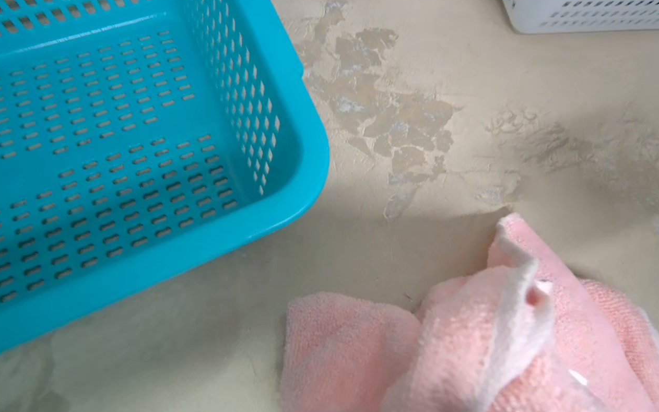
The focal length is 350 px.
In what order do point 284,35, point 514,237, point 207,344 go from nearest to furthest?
point 284,35, point 207,344, point 514,237

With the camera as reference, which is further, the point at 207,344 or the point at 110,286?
the point at 207,344

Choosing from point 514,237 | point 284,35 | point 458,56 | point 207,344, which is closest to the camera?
point 284,35

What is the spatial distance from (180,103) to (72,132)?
2.94 inches

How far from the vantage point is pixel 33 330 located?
12.6cm

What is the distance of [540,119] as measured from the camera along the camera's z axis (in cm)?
30.1

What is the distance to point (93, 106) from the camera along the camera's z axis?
0.270m

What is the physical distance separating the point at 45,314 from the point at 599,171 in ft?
1.221

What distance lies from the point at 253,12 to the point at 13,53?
0.220 meters

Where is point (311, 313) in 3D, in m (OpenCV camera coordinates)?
(-0.011, 0.062, 0.218)

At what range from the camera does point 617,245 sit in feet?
0.874

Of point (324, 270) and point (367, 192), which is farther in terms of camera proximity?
point (367, 192)

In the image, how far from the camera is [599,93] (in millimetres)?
316

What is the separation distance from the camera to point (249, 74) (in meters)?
0.193

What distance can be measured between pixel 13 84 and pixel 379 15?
29.6cm

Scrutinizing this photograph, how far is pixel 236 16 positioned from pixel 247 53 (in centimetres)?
1.8

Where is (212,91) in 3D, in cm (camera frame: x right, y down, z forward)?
(-8.9, -8.2, 27.3)

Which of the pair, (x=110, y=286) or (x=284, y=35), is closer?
(x=110, y=286)

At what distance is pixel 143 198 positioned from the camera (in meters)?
0.249

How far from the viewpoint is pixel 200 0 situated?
0.239 metres

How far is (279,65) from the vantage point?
0.169 m

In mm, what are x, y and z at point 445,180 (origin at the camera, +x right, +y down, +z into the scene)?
(92, -19, 274)

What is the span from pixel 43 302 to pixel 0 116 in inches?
8.19
